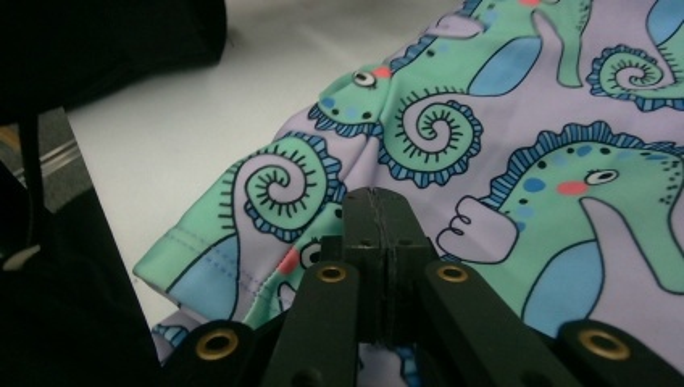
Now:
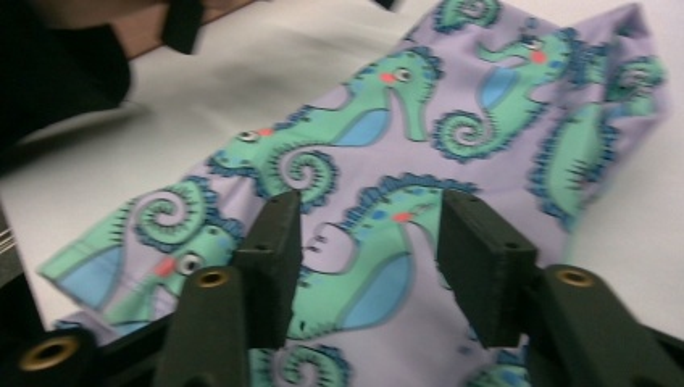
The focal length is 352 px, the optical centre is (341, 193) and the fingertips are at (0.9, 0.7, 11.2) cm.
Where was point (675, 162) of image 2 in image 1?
out of view
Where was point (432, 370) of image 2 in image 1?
out of view
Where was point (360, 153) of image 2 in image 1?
[504, 103]
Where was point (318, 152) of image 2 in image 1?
[453, 102]
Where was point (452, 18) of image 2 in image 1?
out of view
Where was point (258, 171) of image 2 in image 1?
[382, 128]
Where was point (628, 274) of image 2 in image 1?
out of view
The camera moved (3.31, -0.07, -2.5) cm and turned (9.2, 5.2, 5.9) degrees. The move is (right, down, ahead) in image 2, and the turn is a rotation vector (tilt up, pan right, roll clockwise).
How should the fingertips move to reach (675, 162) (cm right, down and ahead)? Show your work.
Same point in image 1: out of view, so can't triangulate
Depth ≈ 15.9 cm
Right of the camera = (x − centre x) × depth ÷ focal length = (675 − 341) × 15.9 ÷ 352 = 15.1 cm
Down from the camera = (y − centre y) × depth ÷ focal length = (162 − 193) × 15.9 ÷ 352 = -1.4 cm
From the fingertips = (right, down, depth) − fingertips = (15.1, -1.4, 15.9) − (0.9, 0.7, 11.2) = (14.2, -2.1, 4.7) cm
Between the fingers? no
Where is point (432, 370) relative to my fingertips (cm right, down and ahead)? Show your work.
Same point in image 1: out of view, so can't triangulate
Depth ≈ 11.2 cm
Right of the camera = (x − centre x) × depth ÷ focal length = (432 − 341) × 11.2 ÷ 352 = 2.9 cm
Down from the camera = (y − centre y) × depth ÷ focal length = (370 − 193) × 11.2 ÷ 352 = 5.6 cm
From the fingertips = (right, down, depth) − fingertips = (2.9, 5.6, 11.2) − (0.9, 0.7, 11.2) = (2.0, 4.9, 0.0) cm
Between the fingers? no
